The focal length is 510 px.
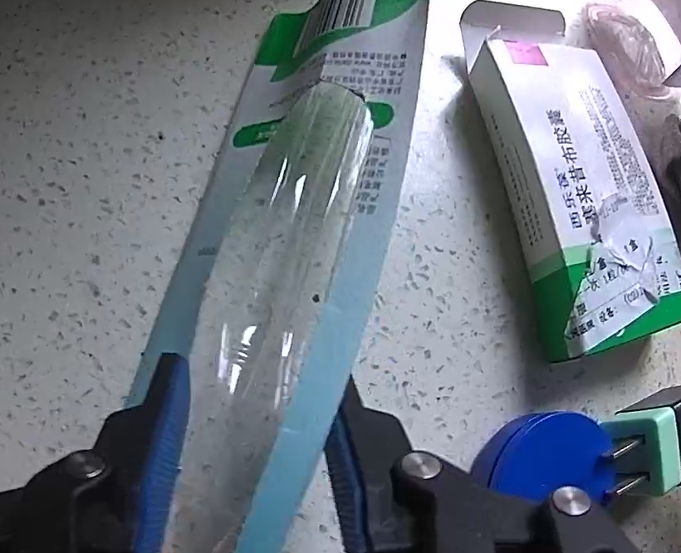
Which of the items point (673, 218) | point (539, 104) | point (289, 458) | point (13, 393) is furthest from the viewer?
point (673, 218)

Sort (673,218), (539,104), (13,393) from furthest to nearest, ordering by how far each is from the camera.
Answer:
(673,218) → (539,104) → (13,393)

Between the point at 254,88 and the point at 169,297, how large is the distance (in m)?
0.083

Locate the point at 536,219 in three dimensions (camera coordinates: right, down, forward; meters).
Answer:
(0.068, -0.018, 0.163)

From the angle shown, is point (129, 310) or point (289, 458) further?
point (129, 310)

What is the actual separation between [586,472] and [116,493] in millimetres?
138

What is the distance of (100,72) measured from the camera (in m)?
0.166

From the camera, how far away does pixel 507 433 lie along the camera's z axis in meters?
0.152

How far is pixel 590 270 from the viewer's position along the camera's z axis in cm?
15.1

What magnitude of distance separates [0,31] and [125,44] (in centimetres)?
6.3

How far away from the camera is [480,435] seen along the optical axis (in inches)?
6.28

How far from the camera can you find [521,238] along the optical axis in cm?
17.6

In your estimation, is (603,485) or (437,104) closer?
(603,485)

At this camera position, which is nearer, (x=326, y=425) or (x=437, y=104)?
(x=326, y=425)

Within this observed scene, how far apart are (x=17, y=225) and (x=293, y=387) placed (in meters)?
0.115

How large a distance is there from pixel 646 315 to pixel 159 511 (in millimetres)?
158

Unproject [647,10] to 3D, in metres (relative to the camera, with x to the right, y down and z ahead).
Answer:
(0.161, -0.124, 0.193)

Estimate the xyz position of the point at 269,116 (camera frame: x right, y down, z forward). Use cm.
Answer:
(-2.4, -5.6, 17.1)

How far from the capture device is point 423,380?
0.161 metres

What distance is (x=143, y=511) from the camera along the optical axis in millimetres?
70

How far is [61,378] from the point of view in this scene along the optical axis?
13.9 cm

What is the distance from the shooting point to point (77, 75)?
0.164 meters

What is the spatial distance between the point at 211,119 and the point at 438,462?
138 mm
